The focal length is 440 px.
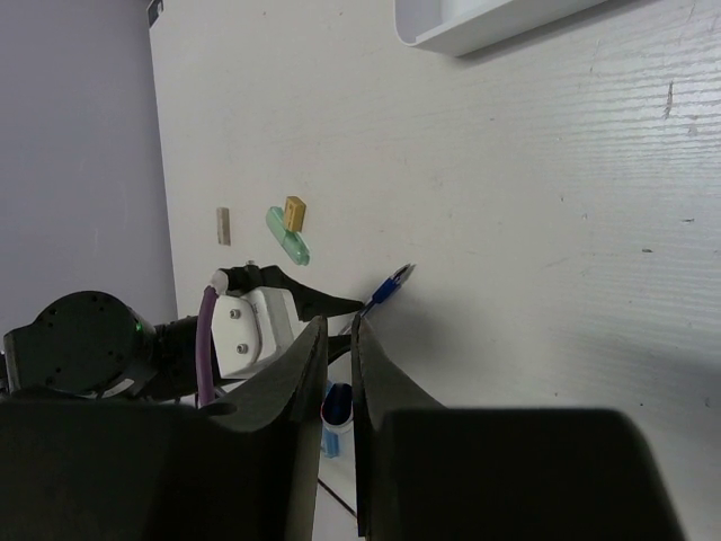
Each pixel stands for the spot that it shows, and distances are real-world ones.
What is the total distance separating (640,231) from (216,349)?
0.233 metres

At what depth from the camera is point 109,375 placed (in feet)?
0.789

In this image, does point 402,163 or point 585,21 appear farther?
point 402,163

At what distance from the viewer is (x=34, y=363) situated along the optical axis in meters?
0.240

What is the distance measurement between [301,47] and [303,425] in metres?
0.442

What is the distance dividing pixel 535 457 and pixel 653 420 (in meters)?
0.239

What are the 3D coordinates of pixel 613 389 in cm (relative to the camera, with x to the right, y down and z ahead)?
(13.5, 6.0, 23.4)

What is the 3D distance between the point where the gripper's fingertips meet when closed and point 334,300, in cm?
22.1

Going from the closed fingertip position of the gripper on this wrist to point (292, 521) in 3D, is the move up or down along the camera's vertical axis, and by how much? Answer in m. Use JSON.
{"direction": "down", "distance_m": 0.024}

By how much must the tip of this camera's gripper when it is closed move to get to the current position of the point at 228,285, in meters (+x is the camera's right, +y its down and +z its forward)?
(-0.069, -0.012, 0.100)

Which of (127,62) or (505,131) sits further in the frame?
(127,62)

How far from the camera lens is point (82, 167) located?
853mm

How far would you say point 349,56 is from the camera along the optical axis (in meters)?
0.376

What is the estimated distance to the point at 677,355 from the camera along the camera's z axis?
0.208m

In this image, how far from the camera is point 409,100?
1.073 feet

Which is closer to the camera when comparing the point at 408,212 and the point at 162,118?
the point at 408,212

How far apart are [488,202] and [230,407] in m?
0.244

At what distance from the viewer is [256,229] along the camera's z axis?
1.887 ft

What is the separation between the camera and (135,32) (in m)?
0.878

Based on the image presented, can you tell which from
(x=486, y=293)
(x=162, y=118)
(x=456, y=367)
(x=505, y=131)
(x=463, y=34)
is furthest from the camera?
(x=162, y=118)

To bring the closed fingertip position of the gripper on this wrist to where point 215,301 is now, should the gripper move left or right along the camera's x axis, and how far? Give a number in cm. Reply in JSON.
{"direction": "left", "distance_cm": 7.6}

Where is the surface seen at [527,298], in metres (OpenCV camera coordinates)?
(0.102, 0.013, 0.269)

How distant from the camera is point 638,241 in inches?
8.50

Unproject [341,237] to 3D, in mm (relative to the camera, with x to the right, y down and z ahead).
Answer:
(-18, -38, 420)

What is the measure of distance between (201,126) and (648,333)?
2.209 ft

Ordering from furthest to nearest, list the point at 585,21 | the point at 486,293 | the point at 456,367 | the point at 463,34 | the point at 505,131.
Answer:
1. the point at 456,367
2. the point at 486,293
3. the point at 505,131
4. the point at 463,34
5. the point at 585,21

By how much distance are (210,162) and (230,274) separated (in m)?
0.493
